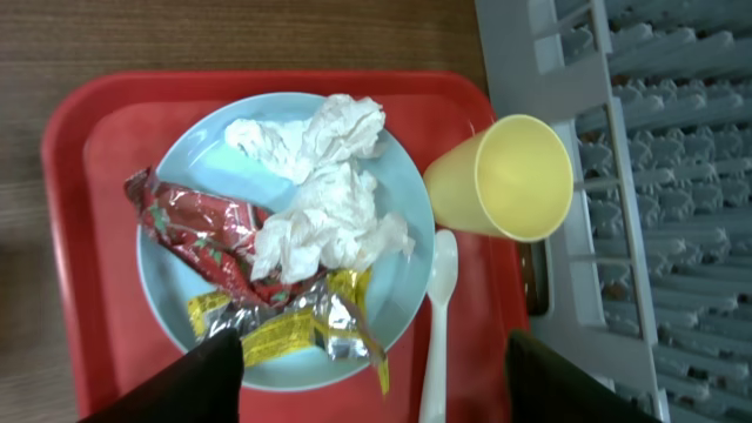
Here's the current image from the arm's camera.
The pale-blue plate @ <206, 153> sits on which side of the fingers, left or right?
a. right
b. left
b
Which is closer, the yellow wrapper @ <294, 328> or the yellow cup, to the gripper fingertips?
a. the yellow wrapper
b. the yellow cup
a
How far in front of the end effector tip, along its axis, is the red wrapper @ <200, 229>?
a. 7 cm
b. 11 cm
b
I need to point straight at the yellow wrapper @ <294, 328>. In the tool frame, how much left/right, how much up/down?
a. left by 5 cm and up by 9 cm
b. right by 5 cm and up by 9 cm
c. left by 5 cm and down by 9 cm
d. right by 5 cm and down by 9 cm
c
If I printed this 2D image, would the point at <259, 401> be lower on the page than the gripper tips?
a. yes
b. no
a
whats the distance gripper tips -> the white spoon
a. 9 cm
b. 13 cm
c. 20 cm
c
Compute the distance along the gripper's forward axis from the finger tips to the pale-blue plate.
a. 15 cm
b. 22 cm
a
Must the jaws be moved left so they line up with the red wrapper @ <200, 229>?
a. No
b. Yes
b
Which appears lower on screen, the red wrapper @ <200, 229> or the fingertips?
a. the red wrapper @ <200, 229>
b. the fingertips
b
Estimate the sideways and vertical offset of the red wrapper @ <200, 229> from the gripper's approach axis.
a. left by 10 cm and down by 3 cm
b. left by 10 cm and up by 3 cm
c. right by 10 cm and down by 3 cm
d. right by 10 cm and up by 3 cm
a
